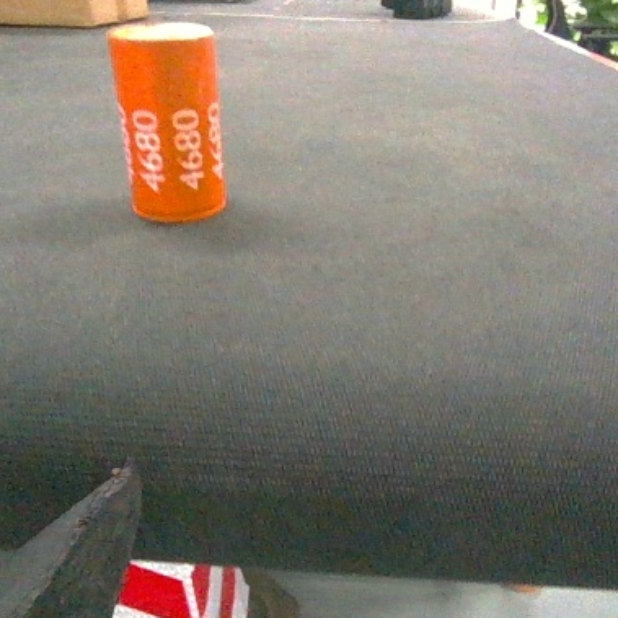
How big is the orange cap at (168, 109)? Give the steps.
Actual span: about 8.5 cm
Endpoints: (159, 25), (181, 221)
Apparent span = sqrt((181 - 159)^2 + (221 - 25)^2) = 197 px
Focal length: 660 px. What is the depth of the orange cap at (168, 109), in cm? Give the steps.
Depth = focal length * actual span / apparent span = 660 * 8.5 / 197 = 28.5 cm
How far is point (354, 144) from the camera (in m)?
0.447
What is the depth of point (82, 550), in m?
0.083
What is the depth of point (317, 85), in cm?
63.8
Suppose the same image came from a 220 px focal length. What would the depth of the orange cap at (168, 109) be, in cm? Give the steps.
Depth = focal length * actual span / apparent span = 220 * 8.5 / 197 = 9.5 cm
